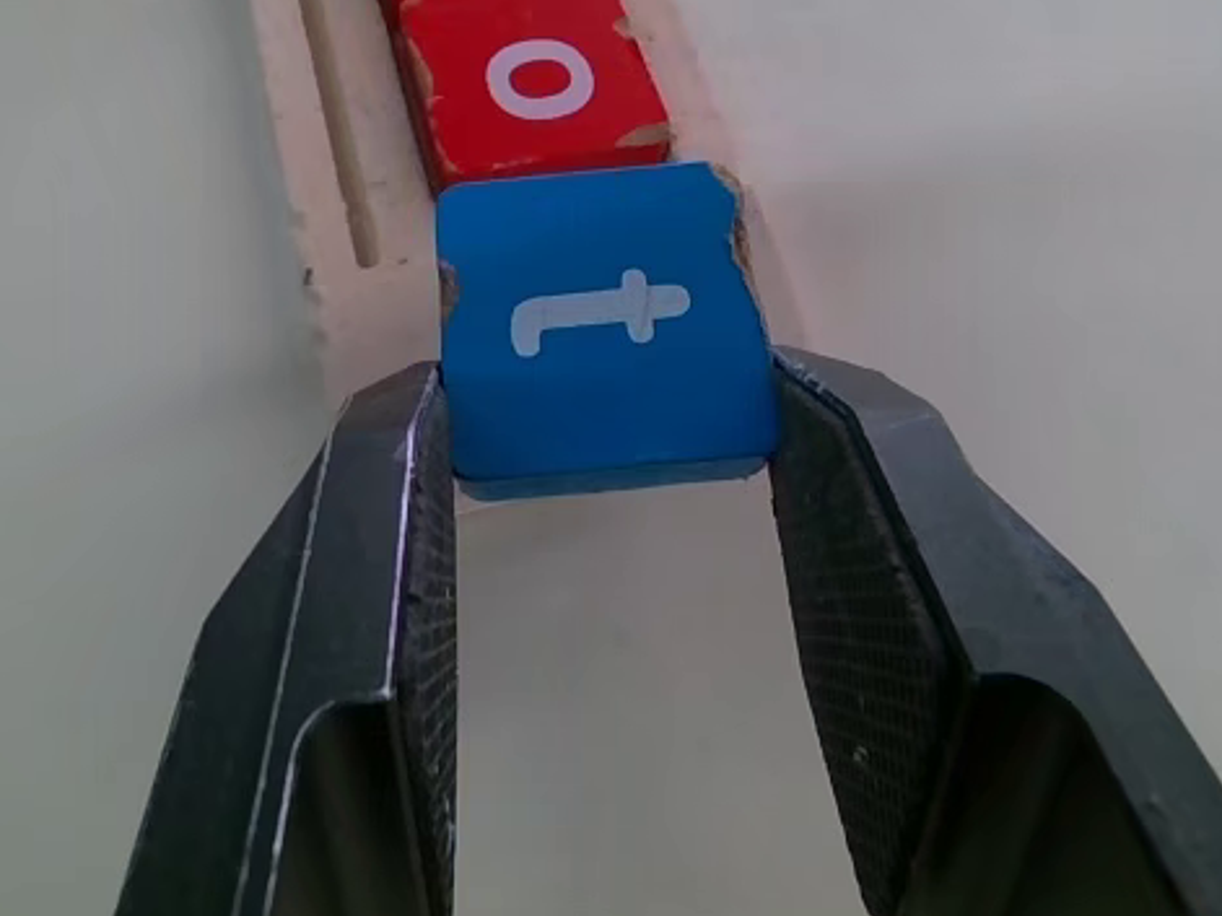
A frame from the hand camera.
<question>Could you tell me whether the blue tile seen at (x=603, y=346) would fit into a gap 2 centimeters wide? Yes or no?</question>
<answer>no</answer>
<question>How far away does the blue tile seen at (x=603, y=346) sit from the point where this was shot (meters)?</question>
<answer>I'd say 0.097 meters.</answer>
